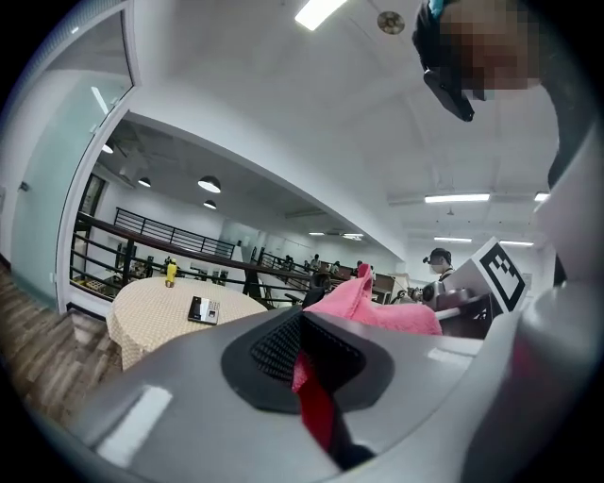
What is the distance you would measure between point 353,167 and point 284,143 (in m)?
1.86

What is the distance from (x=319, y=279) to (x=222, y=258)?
115.4 cm

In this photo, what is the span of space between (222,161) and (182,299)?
5.17 m

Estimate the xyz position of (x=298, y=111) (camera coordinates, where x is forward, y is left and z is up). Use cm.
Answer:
(208.4, 5.5, 230.8)

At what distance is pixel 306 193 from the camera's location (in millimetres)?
2256

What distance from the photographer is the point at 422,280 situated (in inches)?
195.84

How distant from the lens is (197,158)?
407.9cm

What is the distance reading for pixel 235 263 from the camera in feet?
5.42

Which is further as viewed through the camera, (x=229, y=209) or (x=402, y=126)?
(x=229, y=209)

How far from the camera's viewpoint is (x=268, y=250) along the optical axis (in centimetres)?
826.9

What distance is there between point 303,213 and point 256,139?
5.75 m

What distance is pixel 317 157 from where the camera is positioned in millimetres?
2421

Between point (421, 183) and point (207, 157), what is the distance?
268.90 inches

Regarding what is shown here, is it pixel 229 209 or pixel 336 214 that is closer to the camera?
pixel 336 214

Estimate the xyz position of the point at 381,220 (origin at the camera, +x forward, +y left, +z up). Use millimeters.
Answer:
(4028, -2465, 553)

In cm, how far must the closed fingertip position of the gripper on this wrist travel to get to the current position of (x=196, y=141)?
218.5

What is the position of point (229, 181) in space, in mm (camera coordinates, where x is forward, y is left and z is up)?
(5705, 3203, 2529)

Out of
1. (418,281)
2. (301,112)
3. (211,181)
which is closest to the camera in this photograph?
(301,112)

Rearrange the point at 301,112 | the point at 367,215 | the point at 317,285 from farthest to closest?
1. the point at 367,215
2. the point at 301,112
3. the point at 317,285

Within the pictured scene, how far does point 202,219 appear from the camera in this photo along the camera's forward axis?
638.2cm

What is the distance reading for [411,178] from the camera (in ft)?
10.13

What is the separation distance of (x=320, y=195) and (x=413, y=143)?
93.23 inches

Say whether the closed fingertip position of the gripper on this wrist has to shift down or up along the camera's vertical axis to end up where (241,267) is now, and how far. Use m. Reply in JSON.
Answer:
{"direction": "down", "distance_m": 0.315}

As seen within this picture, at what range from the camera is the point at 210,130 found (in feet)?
4.32

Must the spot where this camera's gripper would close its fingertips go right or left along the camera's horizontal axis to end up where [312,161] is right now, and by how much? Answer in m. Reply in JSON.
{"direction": "right", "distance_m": 0.190}

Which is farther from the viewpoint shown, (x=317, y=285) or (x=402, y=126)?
(x=402, y=126)

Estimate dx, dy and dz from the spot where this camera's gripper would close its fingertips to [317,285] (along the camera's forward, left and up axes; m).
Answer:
(1.254, -0.149, -0.416)
